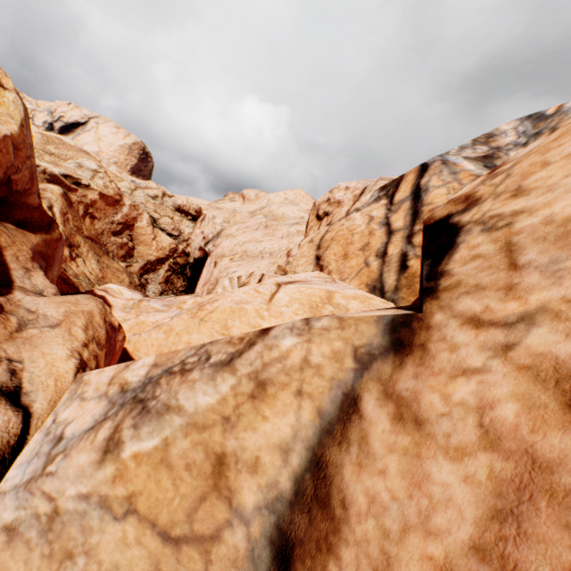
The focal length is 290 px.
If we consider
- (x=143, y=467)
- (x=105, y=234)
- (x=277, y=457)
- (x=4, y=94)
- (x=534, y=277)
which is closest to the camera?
(x=534, y=277)

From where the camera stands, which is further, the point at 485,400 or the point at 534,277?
the point at 534,277

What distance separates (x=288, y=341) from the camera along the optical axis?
4.20 metres

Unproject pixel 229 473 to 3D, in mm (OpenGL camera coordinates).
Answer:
(-709, -2387, -3629)

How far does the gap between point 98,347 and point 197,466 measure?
5161 mm

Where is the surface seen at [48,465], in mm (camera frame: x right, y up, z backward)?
(-3435, -2607, -4141)

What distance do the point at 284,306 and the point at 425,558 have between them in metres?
8.81

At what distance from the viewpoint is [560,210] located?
2.87m

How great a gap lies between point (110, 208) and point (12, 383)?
70.2 feet

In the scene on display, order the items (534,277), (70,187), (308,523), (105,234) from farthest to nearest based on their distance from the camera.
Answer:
1. (105,234)
2. (70,187)
3. (308,523)
4. (534,277)

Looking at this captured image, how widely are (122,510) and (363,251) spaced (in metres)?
10.9

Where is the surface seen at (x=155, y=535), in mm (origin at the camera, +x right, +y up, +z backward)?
(-1606, -3095, -3531)

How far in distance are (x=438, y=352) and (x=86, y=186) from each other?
83.8 feet

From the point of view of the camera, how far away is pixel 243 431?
380 cm

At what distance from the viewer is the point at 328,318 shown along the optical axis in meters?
4.12

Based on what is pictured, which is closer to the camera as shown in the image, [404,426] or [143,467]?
[404,426]

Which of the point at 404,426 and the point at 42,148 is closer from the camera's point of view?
the point at 404,426

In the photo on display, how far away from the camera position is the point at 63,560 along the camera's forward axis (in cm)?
359

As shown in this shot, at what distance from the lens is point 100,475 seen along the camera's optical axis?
386 cm

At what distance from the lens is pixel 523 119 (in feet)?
39.8

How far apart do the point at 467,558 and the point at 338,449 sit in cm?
163

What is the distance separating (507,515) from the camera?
1758mm

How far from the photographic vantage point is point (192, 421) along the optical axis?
396 centimetres
